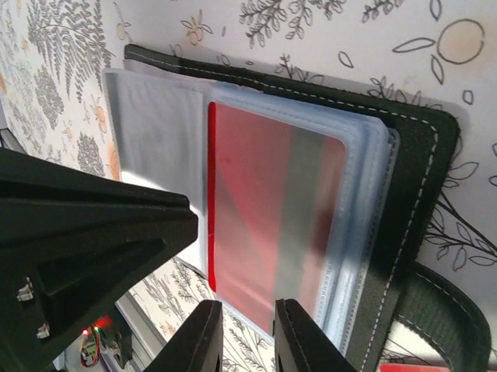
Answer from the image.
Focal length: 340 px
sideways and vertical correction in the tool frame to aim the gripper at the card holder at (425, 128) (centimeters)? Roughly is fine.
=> 4 cm to the right; 5 cm up
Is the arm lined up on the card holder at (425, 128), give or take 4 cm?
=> no
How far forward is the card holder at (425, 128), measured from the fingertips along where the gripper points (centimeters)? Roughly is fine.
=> about 1 cm
